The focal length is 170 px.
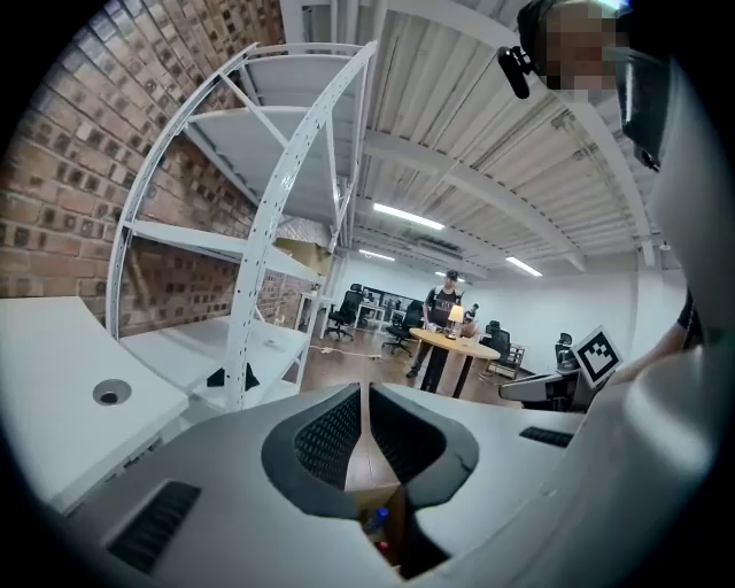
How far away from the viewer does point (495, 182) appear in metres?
1.93

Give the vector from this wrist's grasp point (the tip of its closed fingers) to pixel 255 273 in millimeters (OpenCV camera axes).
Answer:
(-223, -88, 185)

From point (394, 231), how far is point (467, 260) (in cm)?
230.0

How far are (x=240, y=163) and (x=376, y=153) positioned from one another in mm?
1761

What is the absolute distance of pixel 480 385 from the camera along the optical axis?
2551 millimetres

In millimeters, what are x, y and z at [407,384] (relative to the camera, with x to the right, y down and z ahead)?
(513, 1231, 2126)

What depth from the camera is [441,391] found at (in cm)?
213.8

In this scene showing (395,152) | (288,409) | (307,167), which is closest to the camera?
(288,409)

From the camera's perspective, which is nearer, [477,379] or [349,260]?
[477,379]

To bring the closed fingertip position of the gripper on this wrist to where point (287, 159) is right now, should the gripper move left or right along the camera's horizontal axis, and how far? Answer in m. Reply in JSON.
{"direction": "left", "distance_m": 0.175}

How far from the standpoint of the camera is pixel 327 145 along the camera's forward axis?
0.44 meters

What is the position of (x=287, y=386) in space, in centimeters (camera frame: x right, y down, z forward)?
(-60.6, 71.0, 113.9)

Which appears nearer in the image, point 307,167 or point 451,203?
point 307,167

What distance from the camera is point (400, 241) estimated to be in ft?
15.83

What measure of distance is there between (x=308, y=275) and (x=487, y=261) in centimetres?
532.2

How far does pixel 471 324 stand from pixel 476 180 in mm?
1903

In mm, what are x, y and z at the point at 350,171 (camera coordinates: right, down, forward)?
(-132, -899, 1140)

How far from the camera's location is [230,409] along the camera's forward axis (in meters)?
0.27

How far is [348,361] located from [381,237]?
3585 millimetres

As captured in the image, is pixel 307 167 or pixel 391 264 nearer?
pixel 307 167

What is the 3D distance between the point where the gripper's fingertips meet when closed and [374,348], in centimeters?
347.8

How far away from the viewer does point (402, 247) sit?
4850 millimetres

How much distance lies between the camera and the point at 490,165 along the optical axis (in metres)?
1.70

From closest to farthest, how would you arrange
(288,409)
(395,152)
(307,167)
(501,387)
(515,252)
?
(288,409) < (501,387) < (307,167) < (395,152) < (515,252)

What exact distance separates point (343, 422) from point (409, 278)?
201.72 inches

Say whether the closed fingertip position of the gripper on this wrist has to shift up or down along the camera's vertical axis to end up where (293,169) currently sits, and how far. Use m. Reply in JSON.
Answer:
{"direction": "up", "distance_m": 0.315}

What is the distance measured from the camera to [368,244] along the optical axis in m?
4.92
